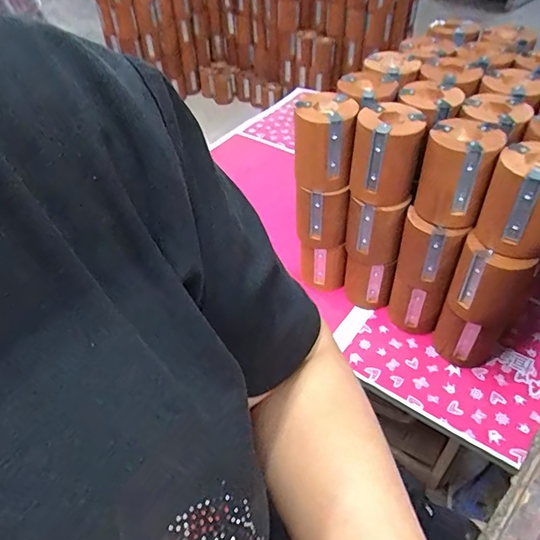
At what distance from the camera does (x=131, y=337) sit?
0.144m

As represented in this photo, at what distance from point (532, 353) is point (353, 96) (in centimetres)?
44.6

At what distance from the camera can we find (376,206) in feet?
1.908

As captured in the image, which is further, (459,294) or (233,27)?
(233,27)

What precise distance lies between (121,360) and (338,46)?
1.697 meters

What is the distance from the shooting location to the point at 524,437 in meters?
0.575

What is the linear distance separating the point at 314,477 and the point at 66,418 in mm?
139

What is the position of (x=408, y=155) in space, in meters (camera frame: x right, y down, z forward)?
(0.167, -0.138, 0.555)

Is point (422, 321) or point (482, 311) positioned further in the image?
point (422, 321)

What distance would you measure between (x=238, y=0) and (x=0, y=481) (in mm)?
1997

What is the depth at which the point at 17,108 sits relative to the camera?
14.1 cm

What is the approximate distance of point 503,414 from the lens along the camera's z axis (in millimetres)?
601

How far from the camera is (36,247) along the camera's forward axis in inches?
5.21

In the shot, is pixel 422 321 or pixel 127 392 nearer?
pixel 127 392

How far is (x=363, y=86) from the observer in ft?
1.980

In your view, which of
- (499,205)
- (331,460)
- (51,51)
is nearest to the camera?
(51,51)

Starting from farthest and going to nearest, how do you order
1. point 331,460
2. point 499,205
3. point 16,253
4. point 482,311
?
point 482,311
point 499,205
point 331,460
point 16,253

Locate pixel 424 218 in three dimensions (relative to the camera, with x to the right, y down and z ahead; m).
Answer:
(0.195, -0.065, 0.582)

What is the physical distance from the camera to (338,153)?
57.7cm

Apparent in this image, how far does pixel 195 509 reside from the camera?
152 millimetres

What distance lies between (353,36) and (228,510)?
1.676 m

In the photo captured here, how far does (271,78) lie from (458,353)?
149.9cm

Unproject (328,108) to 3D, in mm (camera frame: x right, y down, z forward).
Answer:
(73, -203, 577)
